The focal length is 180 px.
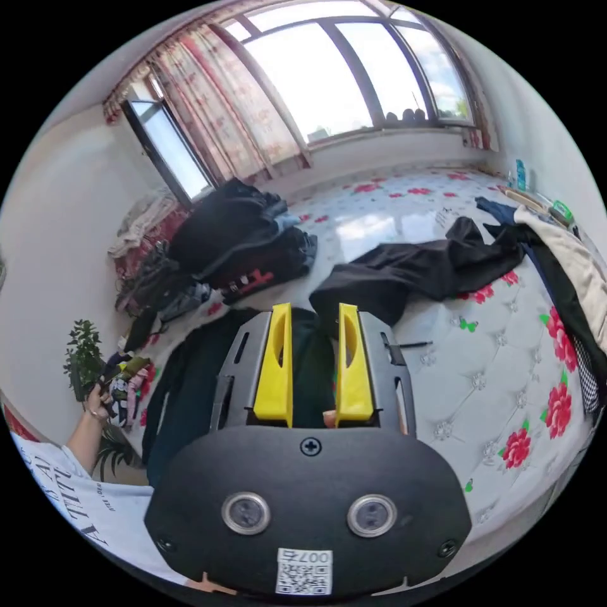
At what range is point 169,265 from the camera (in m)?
0.687

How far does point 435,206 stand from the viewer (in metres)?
0.714

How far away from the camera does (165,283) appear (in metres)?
0.713

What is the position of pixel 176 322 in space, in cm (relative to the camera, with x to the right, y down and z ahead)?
(-75.6, 7.6, 89.1)

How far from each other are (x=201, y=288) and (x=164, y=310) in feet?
0.907

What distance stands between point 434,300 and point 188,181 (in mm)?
2298

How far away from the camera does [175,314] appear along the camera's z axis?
0.896m

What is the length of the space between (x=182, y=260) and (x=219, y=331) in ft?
1.023

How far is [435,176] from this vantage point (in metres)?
1.015

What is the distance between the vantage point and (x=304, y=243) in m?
0.737

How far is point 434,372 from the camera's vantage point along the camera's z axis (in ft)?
1.031

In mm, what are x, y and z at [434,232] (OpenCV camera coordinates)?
(542, -321, 590)

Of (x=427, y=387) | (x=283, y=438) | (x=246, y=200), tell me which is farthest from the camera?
(x=246, y=200)

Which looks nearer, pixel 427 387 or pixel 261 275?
pixel 427 387

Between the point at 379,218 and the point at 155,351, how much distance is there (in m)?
1.435

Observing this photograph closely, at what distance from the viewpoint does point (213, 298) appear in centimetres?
88.4

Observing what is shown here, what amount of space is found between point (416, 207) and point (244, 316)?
1.031 meters

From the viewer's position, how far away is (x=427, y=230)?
61.4 centimetres

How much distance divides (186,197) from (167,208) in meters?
0.227

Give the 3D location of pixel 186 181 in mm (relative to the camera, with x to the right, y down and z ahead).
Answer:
(-1252, -1355, 1348)

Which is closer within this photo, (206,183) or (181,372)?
(181,372)

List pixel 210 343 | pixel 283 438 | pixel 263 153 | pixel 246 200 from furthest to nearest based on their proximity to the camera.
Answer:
pixel 263 153
pixel 210 343
pixel 246 200
pixel 283 438
